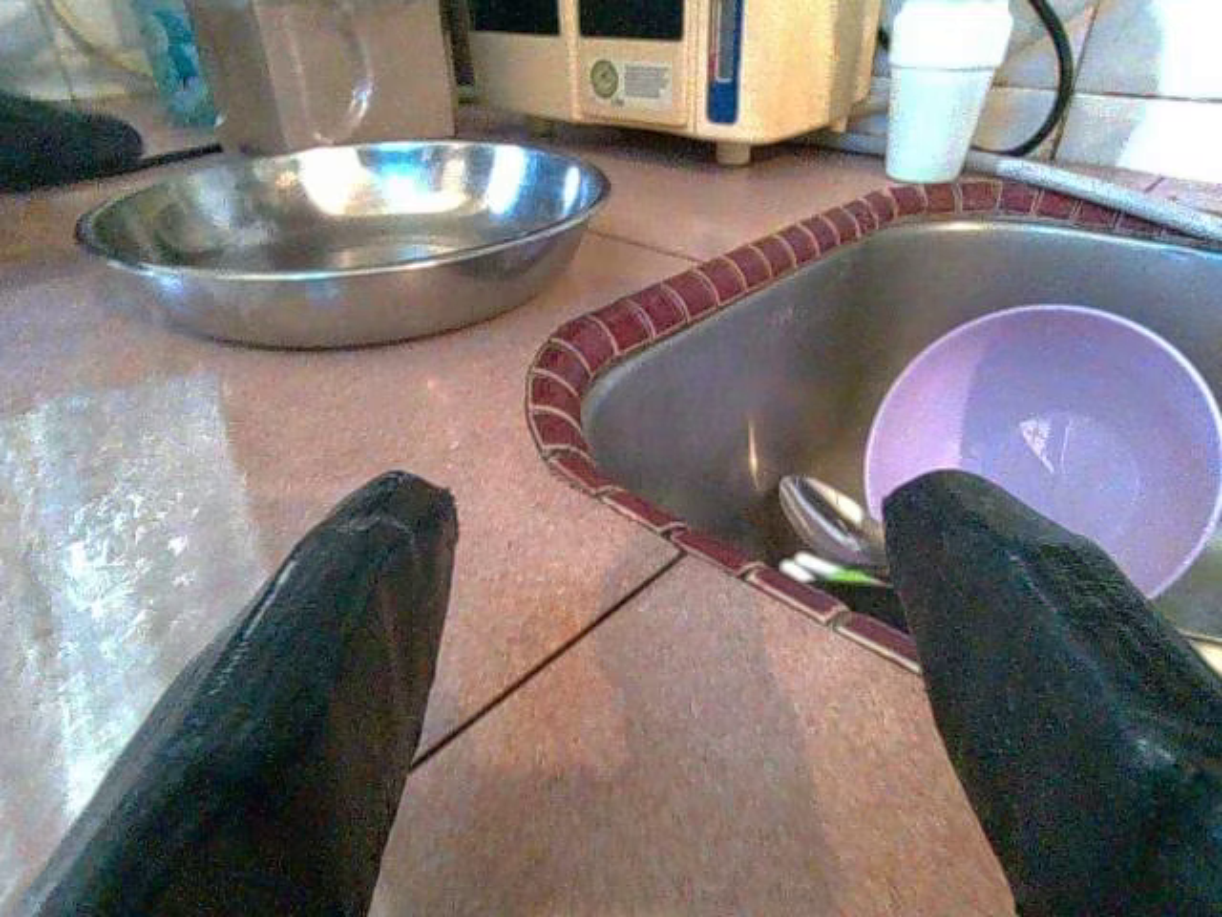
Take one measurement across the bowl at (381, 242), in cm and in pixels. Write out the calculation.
Actual size ≈ 14.5 cm
Endpoints: (112, 264), (586, 226)
Size in the image = √((586 − 112)² + (264 − 226)²) = 476 px
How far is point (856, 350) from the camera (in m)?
0.395
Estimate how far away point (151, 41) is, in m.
0.570
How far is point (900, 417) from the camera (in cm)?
38.0
